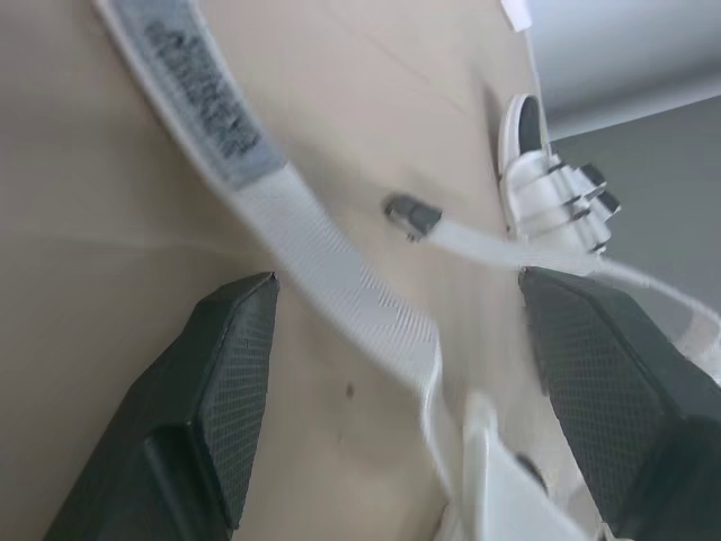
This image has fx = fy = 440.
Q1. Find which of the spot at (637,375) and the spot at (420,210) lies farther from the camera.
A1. the spot at (420,210)

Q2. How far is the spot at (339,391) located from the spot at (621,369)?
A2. 6.5 cm

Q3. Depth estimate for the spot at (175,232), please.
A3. 8.3 cm

